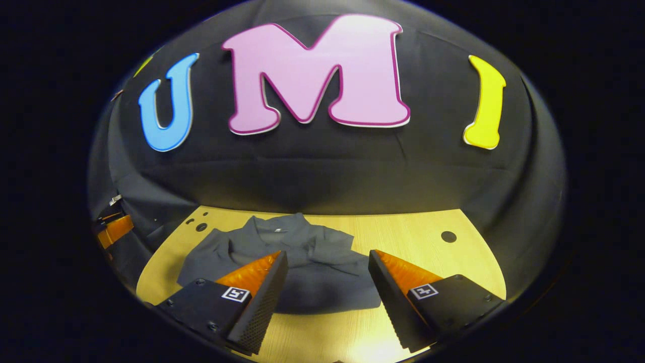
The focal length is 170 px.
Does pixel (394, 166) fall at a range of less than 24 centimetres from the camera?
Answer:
no
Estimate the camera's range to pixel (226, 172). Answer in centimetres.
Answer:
The depth of pixel (226, 172) is 38.3 centimetres.
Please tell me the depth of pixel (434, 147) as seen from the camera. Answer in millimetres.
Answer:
From the viewpoint of this photo, pixel (434, 147) is 290 millimetres away.
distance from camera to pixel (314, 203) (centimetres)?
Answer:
The range from the camera to pixel (314, 203) is 45.8 centimetres.
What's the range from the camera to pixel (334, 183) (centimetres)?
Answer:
From the viewpoint of this photo, pixel (334, 183) is 39.1 centimetres away.
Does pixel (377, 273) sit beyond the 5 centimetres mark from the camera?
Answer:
yes
